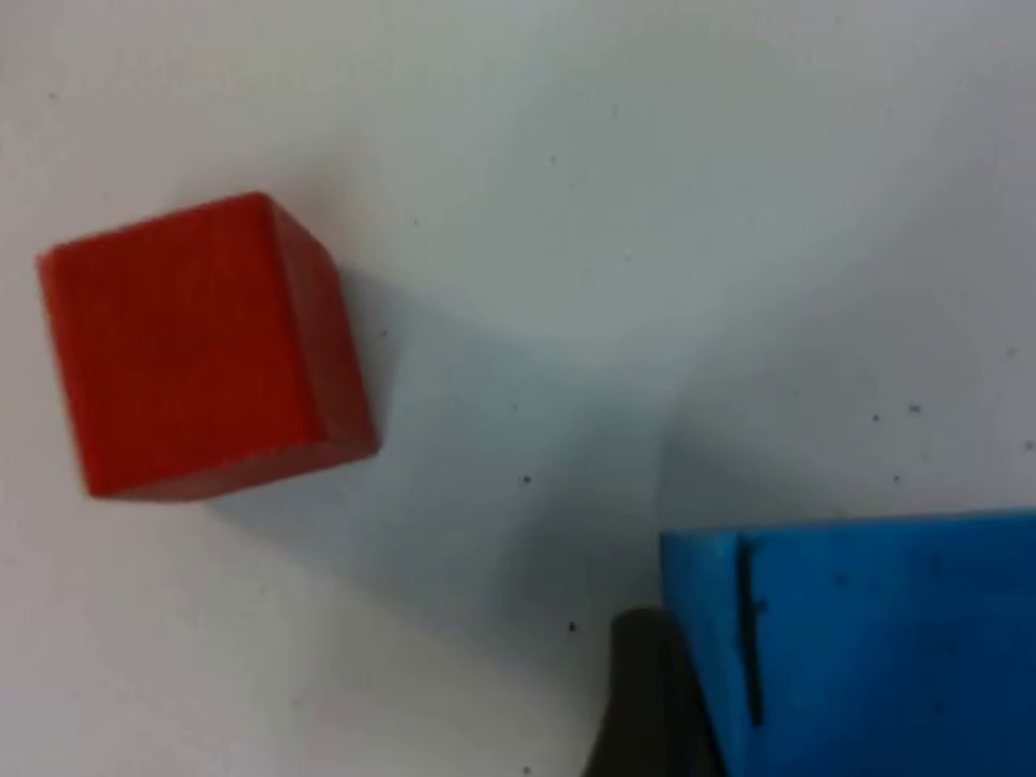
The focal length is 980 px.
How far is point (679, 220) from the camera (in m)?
0.143
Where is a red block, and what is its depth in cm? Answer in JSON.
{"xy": [199, 324], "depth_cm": 11.5}
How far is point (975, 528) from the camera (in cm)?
8.7
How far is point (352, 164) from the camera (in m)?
0.146
